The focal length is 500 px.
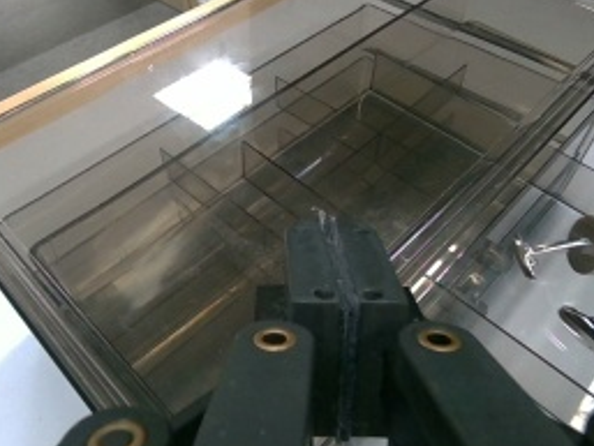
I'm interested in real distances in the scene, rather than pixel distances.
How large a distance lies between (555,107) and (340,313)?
0.13 m

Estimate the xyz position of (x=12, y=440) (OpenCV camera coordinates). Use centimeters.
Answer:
(-11.2, 8.6, 19.0)

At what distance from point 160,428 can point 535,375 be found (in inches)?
7.79

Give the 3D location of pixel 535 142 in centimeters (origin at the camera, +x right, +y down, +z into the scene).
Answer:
(7.2, -2.4, 15.5)

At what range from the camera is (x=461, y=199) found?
5.08 inches

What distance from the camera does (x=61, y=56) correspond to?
4.608ft

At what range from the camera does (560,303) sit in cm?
23.3

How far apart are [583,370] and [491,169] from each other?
127 mm

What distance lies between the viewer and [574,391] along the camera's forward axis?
209 mm

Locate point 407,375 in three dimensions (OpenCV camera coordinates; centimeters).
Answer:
(1.5, 2.1, 6.8)

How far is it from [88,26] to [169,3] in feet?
0.86

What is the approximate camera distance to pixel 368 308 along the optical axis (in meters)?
0.08

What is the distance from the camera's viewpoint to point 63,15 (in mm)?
1542

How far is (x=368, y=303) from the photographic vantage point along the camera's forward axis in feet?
0.26

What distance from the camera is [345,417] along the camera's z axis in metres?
0.08

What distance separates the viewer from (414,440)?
0.07 metres
